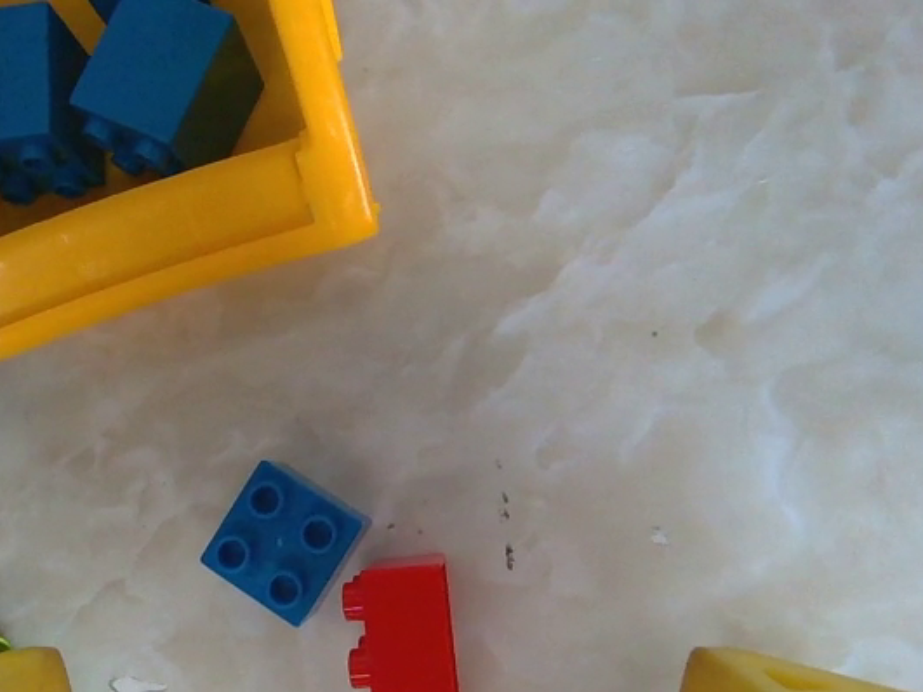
In the picture, is moving to the blue lego near [285, 538] from the centre a move away from or towards the right edge?
(A) towards
(B) away from
(B)
Which side of the blue brick near [169, 87] do I nudge, left or right, so it ends up closer to the middle of the image?
(A) right
(B) left
(B)
